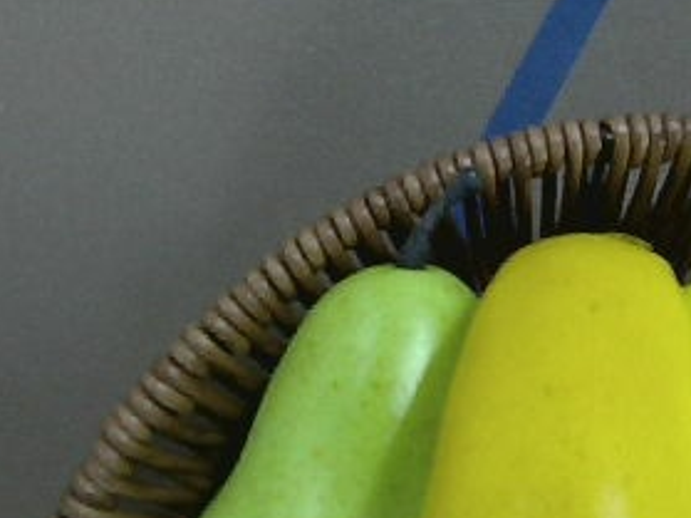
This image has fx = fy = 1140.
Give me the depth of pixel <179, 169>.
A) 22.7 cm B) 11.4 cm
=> A
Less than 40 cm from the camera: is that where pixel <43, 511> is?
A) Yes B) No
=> A
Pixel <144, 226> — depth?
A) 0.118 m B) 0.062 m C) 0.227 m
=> C
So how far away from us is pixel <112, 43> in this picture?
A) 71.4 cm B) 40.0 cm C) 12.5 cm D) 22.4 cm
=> D
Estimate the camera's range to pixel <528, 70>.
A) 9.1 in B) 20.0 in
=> A
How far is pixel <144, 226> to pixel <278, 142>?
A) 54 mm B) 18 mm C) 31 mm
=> C
